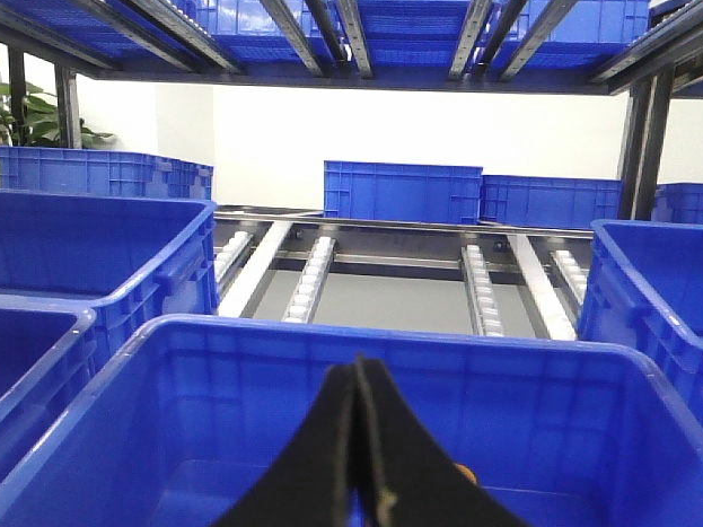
Q: Estimate how far from the lens the spot at (x=23, y=187) is.
A: From the viewpoint of this photo, the spot at (x=23, y=187) is 1.59m away.
Q: Could you figure out which of the spot at (x=333, y=62) and the spot at (x=402, y=353) is farther away?
A: Of the spot at (x=333, y=62) and the spot at (x=402, y=353), the camera is farther from the spot at (x=333, y=62).
Q: From this vantage point, how far off is the spot at (x=323, y=68)?
A: Seen from the camera, the spot at (x=323, y=68) lies at a depth of 1.99m.
Q: Taking 0.2m as the threshold, is the spot at (x=635, y=428) beyond it from the camera?
A: yep
Q: Next: depth of the spot at (x=523, y=86) minus depth of the spot at (x=226, y=337).
A: The spot at (x=523, y=86) is farther from the camera than the spot at (x=226, y=337) by 1.50m.
Q: what is distance between the spot at (x=635, y=428) and the spot at (x=333, y=62)
A: The spot at (x=333, y=62) lies at a distance from the spot at (x=635, y=428) of about 1.77m.
